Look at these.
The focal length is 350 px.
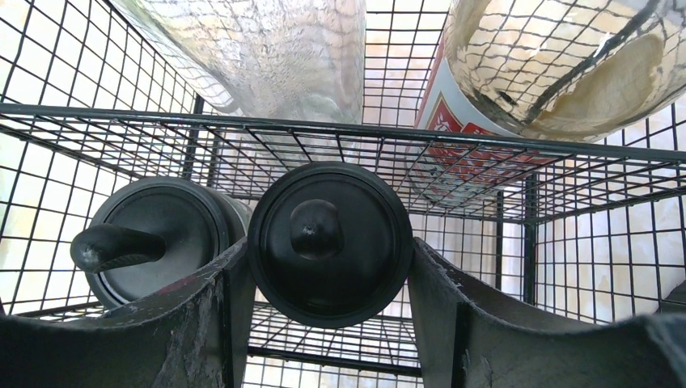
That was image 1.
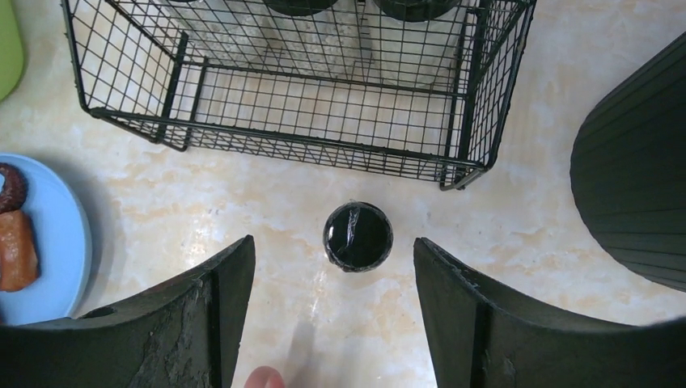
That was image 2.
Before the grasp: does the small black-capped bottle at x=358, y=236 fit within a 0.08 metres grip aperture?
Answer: Yes.
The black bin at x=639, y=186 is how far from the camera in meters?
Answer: 0.210
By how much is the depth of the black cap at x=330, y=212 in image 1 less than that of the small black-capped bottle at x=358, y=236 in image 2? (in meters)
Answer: 0.100
